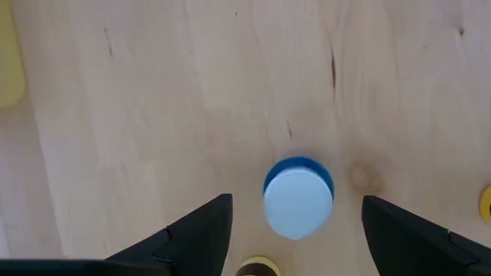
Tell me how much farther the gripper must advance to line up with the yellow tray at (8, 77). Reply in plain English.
I'd say 0.131 meters.
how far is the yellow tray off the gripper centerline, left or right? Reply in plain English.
That's 0.219 meters left.
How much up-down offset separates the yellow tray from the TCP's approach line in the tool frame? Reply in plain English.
That's 0.041 meters up, gripper frame.
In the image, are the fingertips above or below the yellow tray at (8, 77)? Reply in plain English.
The fingertips appear below the yellow tray at (8, 77) in the image.
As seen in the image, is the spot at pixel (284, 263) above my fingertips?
No.
